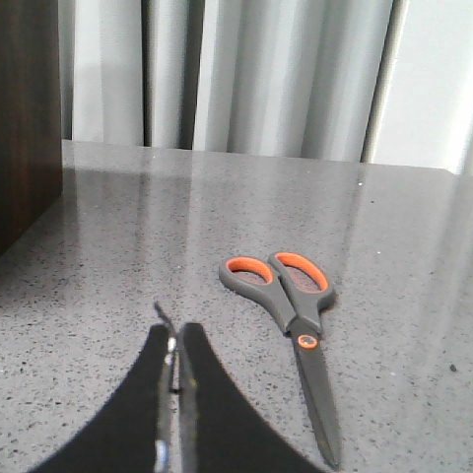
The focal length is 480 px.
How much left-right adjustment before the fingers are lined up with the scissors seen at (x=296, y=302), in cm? Right: 7.8 cm.
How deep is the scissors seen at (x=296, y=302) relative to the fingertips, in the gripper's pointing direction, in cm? Approx. 17.8 cm.
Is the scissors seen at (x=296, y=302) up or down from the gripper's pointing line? Down.
